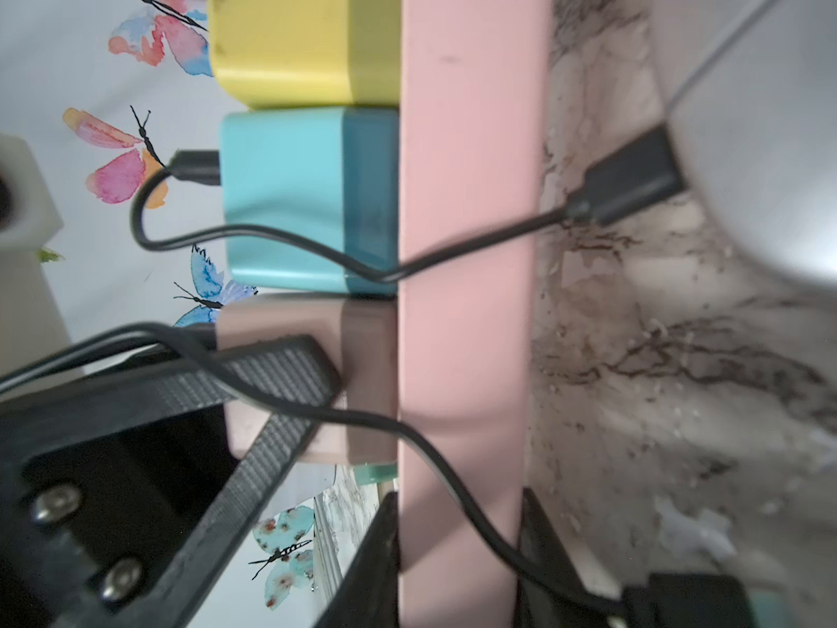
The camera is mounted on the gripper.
Wrist camera view: which way, up or down, to aim the gripper at the pink adapter at [369, 354]?
[1] down
[2] up
-> 2
What is the projected distance from the fingertips to the pink power strip at [466, 163] along the approach direction?
-> 0.2 inches
How far above or below the gripper's pointing line does the pink power strip at [466, 163] sit in the in-hand camera?
[1] 3.2 inches down
[2] 3.2 inches up
-> 2
Along the approach vector, what's the offset from the TCP to the pink adapter at [369, 354]?
-> 0.4 inches
Is the pink adapter at [369, 354] positioned to the left or right of the gripper in this frame?
[1] right
[2] left
-> 2
Which way is the pink power strip at [466, 163] from the fingertips, left or right, and how far?
-> 0.1 inches right
